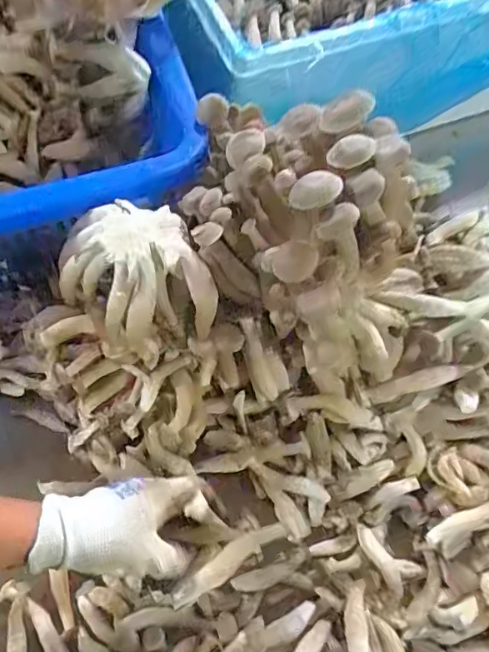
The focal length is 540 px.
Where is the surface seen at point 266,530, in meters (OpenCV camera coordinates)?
(0.015, 0.147, 0.366)

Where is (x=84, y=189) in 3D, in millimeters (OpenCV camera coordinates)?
(-135, -108, 460)

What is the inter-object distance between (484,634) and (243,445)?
0.266 meters

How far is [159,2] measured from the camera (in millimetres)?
564

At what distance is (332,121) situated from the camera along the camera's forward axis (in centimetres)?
39.1

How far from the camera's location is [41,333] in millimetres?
460

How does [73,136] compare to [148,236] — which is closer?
[148,236]

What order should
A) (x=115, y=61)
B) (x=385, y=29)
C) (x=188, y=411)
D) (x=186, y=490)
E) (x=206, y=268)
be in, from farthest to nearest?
(x=385, y=29)
(x=115, y=61)
(x=188, y=411)
(x=206, y=268)
(x=186, y=490)

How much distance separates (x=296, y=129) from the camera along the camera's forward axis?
0.398 metres

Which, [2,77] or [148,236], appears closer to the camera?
[148,236]

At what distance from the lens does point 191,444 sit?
47.5cm

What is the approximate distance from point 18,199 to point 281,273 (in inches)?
9.06

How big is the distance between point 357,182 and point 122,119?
1.035 ft

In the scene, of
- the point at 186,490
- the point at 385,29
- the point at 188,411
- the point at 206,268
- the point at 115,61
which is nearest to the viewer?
the point at 186,490

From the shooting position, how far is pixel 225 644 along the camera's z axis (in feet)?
1.316

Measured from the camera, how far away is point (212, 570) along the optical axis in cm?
35.9

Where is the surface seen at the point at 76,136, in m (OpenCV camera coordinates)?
(-0.179, -0.189, 0.589)

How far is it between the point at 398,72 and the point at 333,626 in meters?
0.570

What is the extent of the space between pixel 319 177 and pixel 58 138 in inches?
13.50

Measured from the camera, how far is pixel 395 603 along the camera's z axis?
460 millimetres

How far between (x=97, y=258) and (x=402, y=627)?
1.342 feet

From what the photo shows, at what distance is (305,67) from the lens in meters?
0.613

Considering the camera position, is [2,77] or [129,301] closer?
[129,301]
